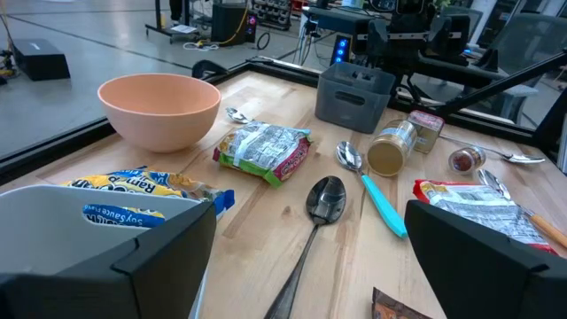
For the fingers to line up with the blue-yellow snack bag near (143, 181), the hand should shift 5 in to the left.
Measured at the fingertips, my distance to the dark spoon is 9 in.
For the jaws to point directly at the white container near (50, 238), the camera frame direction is down.
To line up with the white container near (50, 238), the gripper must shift left.
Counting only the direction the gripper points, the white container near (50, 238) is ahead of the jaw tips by 3 in.
